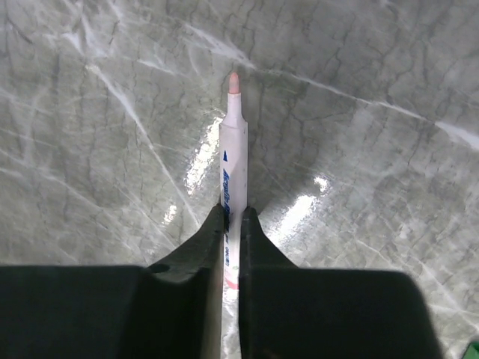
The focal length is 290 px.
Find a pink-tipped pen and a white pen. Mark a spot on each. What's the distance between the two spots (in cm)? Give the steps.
Pink-tipped pen: at (233, 90), depth ≈ 12.2 cm
White pen: at (233, 127), depth ≈ 12.4 cm
Difference across the image ≈ 1.5 cm
Depth difference = 12.4 - 12.2 = 0.2 cm
Total distance = √(difference across the image² + depth difference²) = √(1.5² + 0.2²) = 1.5 cm
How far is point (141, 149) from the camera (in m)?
0.14
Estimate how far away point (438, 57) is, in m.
0.11
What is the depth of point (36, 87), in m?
0.14
